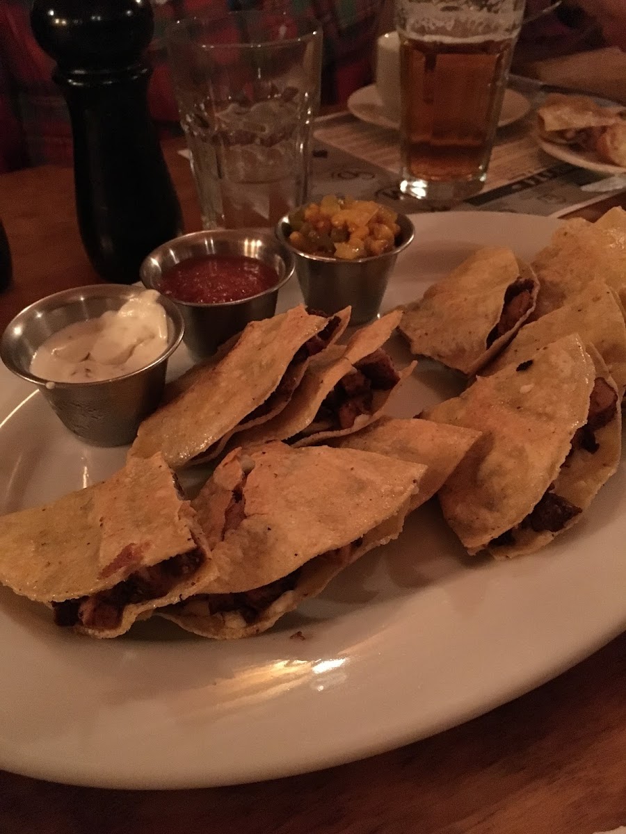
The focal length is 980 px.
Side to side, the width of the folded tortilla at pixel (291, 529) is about 66mm.
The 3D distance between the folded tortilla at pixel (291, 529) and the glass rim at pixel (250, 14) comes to 394mm.
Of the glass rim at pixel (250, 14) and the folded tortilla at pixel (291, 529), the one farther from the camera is the glass rim.
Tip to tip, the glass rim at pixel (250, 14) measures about 95mm.
